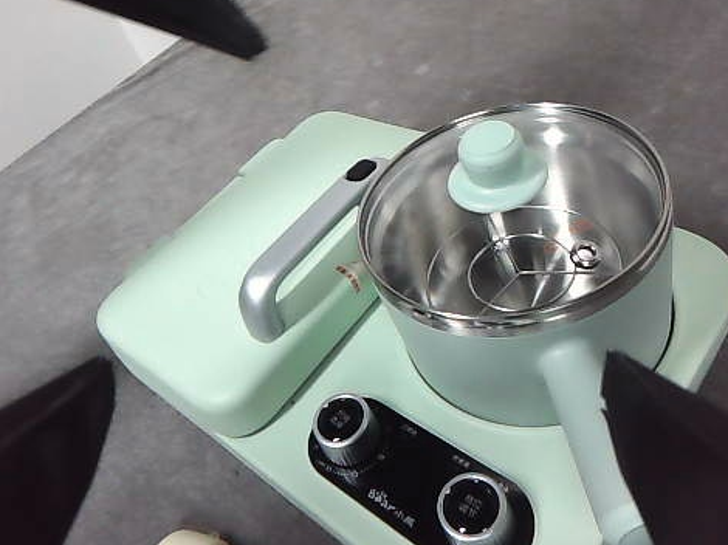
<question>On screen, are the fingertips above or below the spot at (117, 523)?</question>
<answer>Above</answer>
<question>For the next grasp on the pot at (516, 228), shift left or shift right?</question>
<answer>Right</answer>
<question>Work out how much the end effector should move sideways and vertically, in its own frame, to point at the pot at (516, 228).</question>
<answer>8.5 centimeters to the right and 7.4 centimeters down</answer>
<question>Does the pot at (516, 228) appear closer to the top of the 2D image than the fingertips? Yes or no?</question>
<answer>Yes</answer>
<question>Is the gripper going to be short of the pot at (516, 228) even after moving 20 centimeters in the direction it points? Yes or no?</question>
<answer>Yes</answer>
